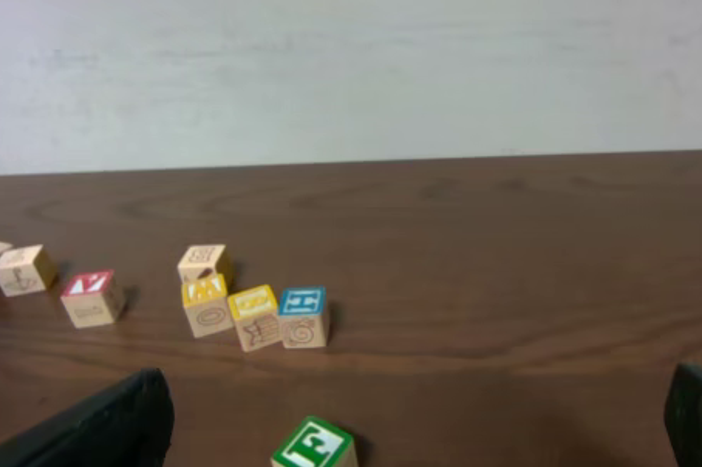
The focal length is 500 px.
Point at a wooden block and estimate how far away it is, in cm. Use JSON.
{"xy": [252, 303], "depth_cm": 34.1}
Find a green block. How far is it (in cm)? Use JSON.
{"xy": [311, 452], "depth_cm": 24.2}
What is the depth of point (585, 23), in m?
0.52
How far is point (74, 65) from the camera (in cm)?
56.5
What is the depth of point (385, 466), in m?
0.27
